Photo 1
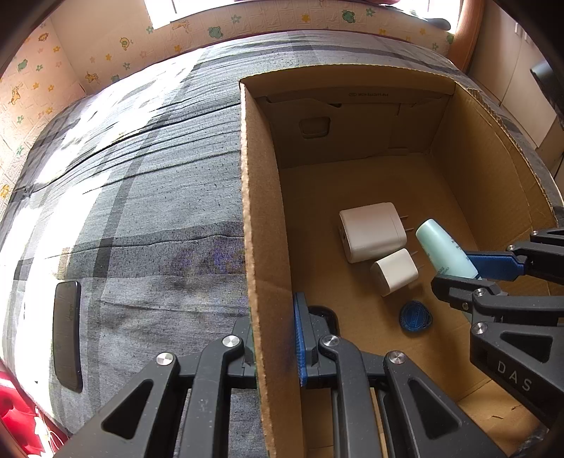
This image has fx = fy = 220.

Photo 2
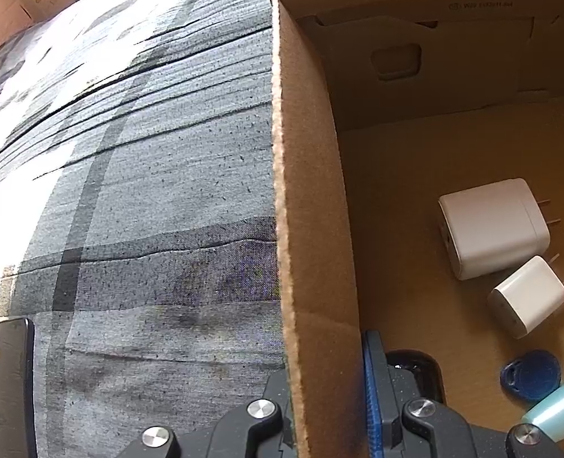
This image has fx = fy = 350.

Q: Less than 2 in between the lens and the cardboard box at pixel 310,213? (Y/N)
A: N
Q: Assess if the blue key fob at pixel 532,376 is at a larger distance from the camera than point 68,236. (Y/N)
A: N
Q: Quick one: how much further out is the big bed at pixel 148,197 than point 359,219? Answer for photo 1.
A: 3.1 in
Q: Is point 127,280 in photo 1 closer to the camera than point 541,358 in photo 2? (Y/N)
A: N
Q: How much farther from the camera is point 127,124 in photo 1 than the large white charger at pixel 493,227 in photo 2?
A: 8.7 in
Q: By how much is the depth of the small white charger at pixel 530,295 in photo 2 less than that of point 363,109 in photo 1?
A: 1.7 in
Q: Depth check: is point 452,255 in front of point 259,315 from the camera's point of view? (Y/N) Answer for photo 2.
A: Y
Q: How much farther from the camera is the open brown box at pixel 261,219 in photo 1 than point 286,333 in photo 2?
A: 1.0 in
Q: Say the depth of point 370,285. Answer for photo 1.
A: 6.7 in
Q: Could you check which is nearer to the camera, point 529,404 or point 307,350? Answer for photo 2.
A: Point 307,350
